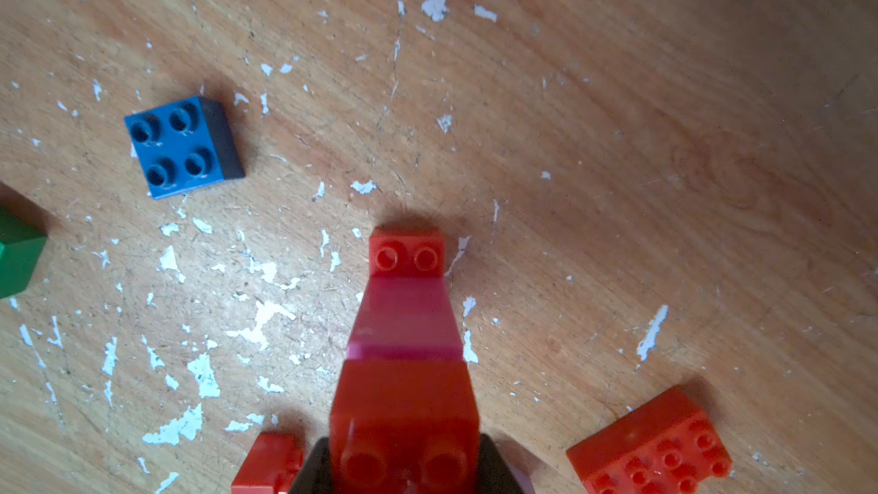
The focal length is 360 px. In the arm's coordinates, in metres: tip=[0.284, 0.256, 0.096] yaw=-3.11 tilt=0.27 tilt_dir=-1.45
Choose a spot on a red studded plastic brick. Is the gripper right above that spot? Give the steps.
Red studded plastic brick: pixel (404, 425)
Where the gripper would land: (406, 456)
Gap right in the image ≈ 0.000 m
Gap up in the image ≈ 0.025 m
Image right, in the arm's axes = (cos(yaw), sin(yaw)) = (cos(-3.11), sin(-3.11)) = (-1.000, -0.032)
Image up, in the arm's axes = (-sin(yaw), cos(yaw)) = (0.032, -1.000)
Move = gap right · image right + gap up · image up = 0.000 · (-1.000, -0.032) + 0.025 · (0.032, -1.000) = (0.001, -0.025) m
New position = tip + move = (0.284, 0.256) + (0.001, -0.025) = (0.285, 0.231) m
Length of the move = √(0.001² + (-0.025)²) = 0.025 m
Lined up (within 0.02 m)? 0.025 ≥ 0.02, so no
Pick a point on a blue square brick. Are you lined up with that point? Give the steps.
Blue square brick: pixel (181, 145)
Where the gripper would land: (406, 456)
Gap right in the image ≈ -0.092 m
Gap up in the image ≈ 0.078 m
Image right, in the arm's axes = (cos(yaw), sin(yaw)) = (cos(-3.11), sin(-3.11)) = (-1.000, -0.032)
Image up, in the arm's axes = (-sin(yaw), cos(yaw)) = (0.032, -1.000)
Move = gap right · image right + gap up · image up = -0.092 · (-1.000, -0.032) + 0.078 · (0.032, -1.000) = (0.094, -0.075) m
New position = tip + move = (0.284, 0.256) + (0.094, -0.075) = (0.378, 0.181) m
Length of the move = √(0.094² + (-0.075)²) = 0.120 m
Lined up (within 0.02 m)? 0.120 ≥ 0.02, so no
